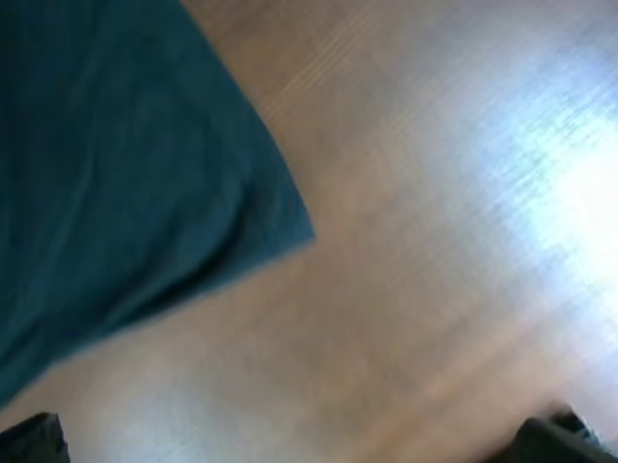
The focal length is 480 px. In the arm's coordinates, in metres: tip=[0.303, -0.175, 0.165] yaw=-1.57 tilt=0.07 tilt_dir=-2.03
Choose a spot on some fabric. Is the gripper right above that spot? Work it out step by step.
Fabric: pixel (58, 190)
Spot straight below the gripper: (270, 181)
Error right in the picture ≈ -0.111 m
Error up in the picture ≈ -0.002 m
Picture right, in the arm's axes = (cos(yaw), sin(yaw)) = (cos(-1.57), sin(-1.57)) = (0.001, -1.000)
Picture up, in the arm's axes = (-sin(yaw), cos(yaw)) = (1.000, 0.001)
Move = error right × picture right + error up × picture up = -0.111 × (0.001, -1.000) + (-0.002) × (1.000, 0.001) = (-0.002, 0.111) m
New position = tip + move = (0.303, -0.175) + (-0.002, 0.111) = (0.301, -0.064) m
Length of the move = √((-0.002)² + 0.111²) = 0.111 m
Lined up (within 0.02 m)? 0.111 ≥ 0.02, so no
